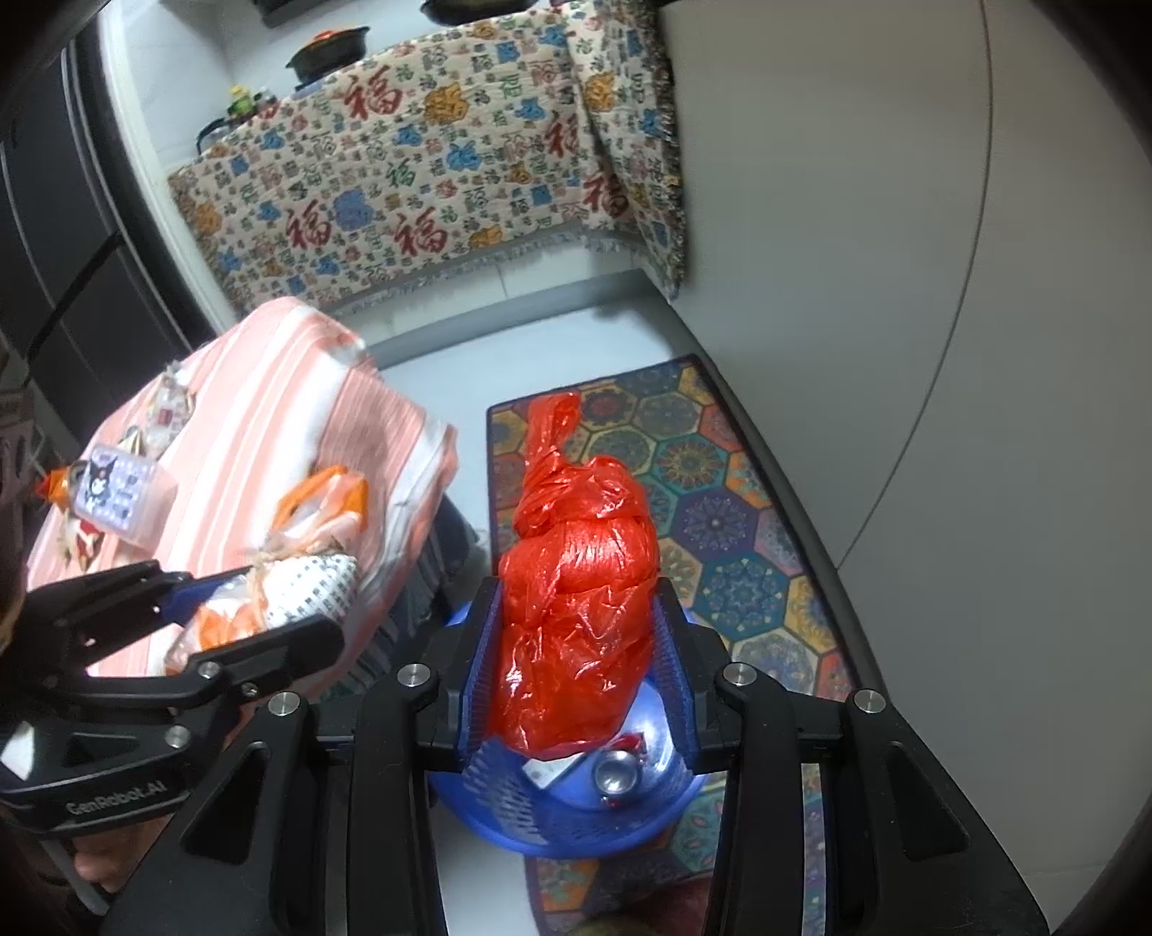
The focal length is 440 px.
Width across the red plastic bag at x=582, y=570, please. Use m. Approximately 0.040m.
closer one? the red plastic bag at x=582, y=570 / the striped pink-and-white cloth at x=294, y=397 The nearer one is the red plastic bag.
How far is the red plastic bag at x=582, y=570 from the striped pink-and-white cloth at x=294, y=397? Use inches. About 10.3in.
